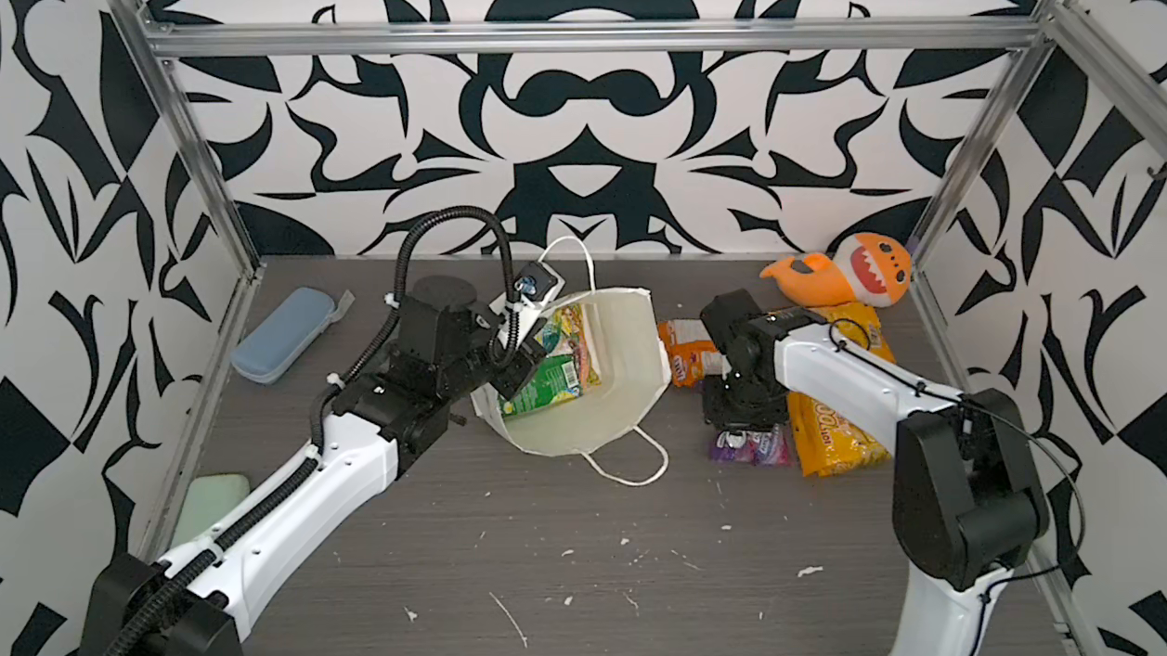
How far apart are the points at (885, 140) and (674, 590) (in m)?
0.76
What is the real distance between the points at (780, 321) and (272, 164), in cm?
83.7
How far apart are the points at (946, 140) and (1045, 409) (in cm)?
43.9
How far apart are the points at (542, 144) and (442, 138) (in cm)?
15.8
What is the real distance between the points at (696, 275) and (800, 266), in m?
0.18
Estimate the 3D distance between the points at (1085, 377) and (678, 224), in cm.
62.1
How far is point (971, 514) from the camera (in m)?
0.52
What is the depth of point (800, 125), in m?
1.09
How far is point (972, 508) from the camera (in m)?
0.52
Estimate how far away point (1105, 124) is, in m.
0.86
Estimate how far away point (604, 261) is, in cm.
124.2
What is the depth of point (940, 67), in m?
1.01
